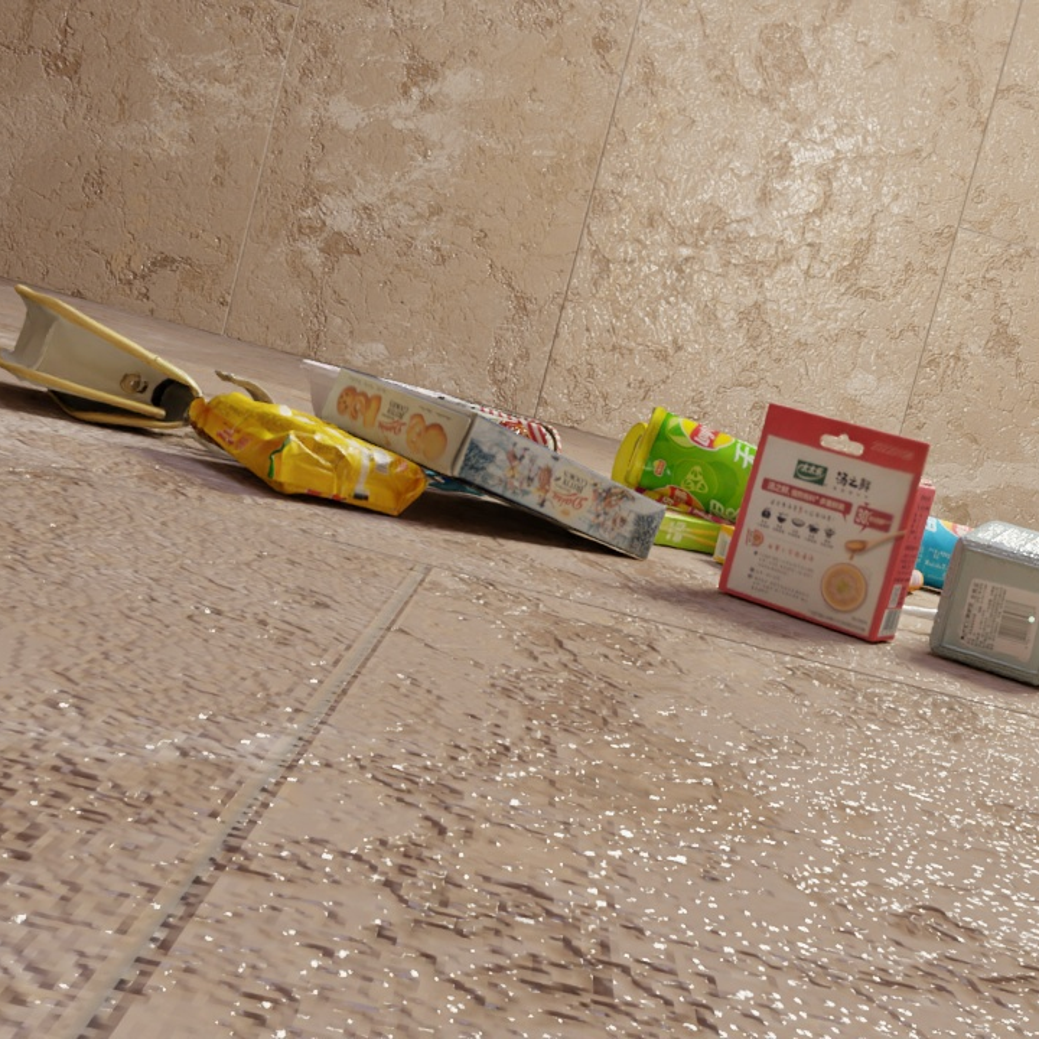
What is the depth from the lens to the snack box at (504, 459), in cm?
92.1
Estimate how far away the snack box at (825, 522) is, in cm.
84.2
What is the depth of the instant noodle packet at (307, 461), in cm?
81.1
